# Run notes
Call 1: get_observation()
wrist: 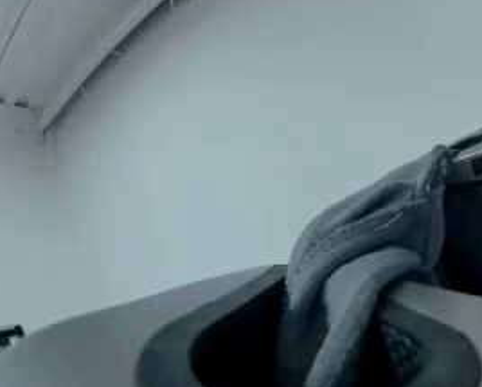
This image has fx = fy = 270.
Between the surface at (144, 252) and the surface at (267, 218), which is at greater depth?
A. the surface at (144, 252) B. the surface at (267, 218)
A
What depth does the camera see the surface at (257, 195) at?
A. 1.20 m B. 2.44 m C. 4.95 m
A
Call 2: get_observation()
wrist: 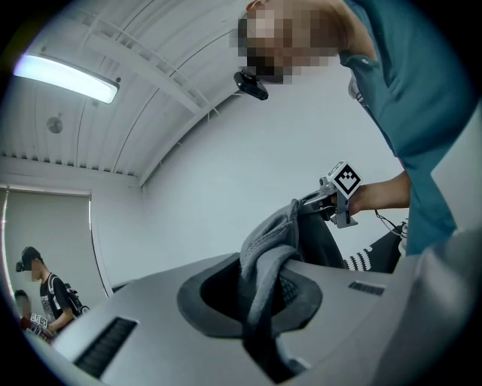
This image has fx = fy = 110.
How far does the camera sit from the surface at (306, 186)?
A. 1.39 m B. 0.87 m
B
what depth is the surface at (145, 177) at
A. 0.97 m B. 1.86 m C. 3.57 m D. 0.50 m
B
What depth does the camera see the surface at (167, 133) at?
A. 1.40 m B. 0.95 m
A
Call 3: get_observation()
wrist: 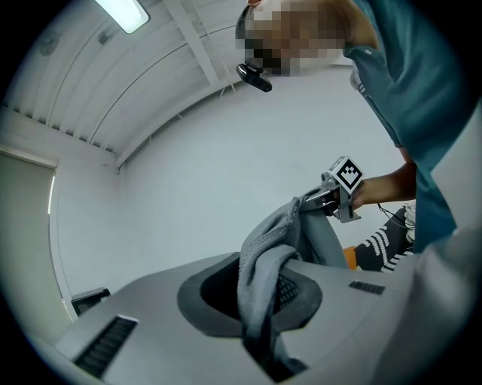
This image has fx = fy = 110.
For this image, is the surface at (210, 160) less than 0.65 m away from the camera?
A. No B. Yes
A
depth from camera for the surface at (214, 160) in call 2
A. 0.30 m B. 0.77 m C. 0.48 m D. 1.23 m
D
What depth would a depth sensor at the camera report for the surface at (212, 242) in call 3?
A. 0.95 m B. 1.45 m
A
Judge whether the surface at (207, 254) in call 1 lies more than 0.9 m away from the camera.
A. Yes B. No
A
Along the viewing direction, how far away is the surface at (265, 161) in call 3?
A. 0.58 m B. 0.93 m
B
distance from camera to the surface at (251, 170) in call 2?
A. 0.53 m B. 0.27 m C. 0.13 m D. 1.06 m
D
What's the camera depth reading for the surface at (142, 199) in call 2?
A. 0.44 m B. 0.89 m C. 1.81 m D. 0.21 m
C
